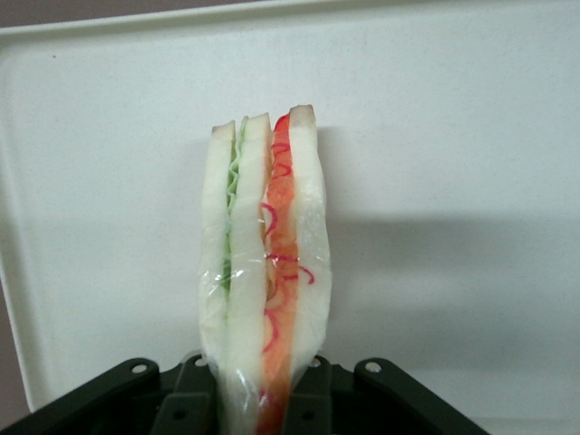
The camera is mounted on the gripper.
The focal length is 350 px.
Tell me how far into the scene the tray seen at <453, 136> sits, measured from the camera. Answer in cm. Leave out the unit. 19.3
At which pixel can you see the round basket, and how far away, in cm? round basket not visible
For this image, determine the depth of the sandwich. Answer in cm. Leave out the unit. 11.5
